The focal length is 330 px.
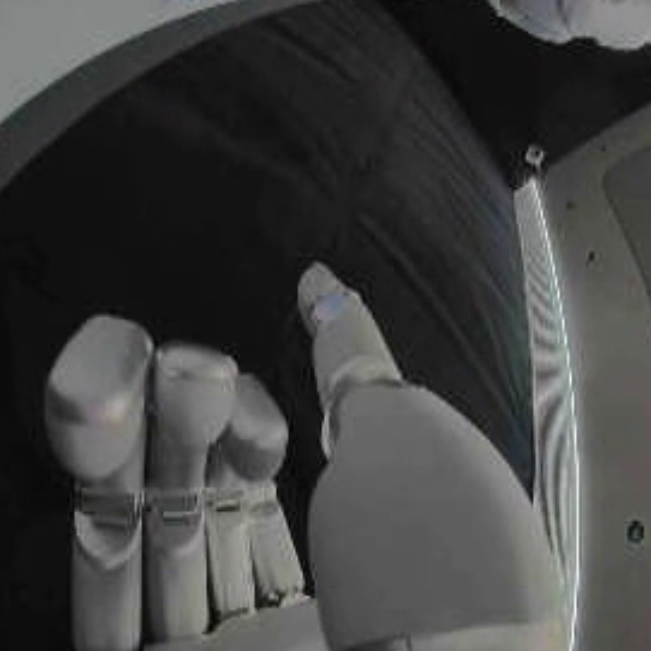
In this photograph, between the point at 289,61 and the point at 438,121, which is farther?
the point at 438,121

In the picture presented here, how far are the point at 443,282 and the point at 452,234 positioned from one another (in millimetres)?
332

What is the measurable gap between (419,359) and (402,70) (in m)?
1.597

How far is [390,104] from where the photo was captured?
154.2 cm

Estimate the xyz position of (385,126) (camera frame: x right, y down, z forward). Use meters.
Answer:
(0.276, -0.744, 1.418)

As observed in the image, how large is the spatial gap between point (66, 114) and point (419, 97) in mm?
2107

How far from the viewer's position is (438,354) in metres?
1.147

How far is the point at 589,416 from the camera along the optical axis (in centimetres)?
154.5

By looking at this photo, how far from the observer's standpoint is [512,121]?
2.589m

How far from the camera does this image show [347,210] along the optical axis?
103.9 centimetres

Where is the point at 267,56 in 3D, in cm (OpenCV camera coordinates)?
(-19.0, -78.5, 104.1)

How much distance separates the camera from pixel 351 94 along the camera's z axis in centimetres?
131.8

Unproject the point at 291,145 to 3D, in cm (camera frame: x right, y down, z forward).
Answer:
(-9.7, -45.0, 96.5)

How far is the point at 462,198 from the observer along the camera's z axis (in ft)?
5.848

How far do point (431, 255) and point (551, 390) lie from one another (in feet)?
3.697

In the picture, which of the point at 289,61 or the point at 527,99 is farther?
the point at 527,99

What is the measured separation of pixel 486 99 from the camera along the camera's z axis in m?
2.539

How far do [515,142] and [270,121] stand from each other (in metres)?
2.788

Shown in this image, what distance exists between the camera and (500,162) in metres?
2.924

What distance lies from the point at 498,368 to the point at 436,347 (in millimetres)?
561
